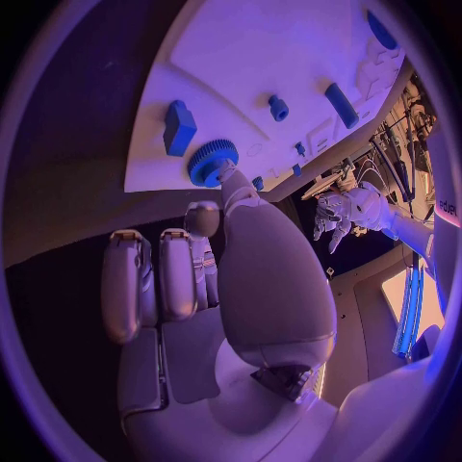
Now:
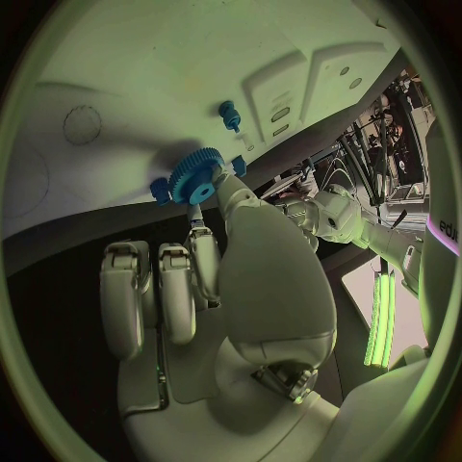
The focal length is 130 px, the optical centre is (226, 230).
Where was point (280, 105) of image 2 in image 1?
[322, 137]
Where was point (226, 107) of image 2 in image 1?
[299, 143]
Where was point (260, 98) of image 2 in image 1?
[313, 138]
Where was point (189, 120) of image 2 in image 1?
[283, 149]
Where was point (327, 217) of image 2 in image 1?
[356, 205]
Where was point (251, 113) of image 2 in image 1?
[308, 142]
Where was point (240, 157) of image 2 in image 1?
[298, 164]
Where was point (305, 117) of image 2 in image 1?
[337, 137]
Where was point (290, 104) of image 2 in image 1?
[327, 135]
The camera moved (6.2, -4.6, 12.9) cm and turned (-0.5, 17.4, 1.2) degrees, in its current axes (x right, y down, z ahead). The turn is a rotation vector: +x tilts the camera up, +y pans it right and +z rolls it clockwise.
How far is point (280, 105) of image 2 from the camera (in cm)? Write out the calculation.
In image 1: (322, 137)
Lens distortion: too large to triangulate
Depth by eye ≈ 10.2 cm
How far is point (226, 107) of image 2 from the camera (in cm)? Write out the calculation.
In image 1: (299, 143)
Lens distortion: too large to triangulate
Depth by eye ≈ 8.8 cm
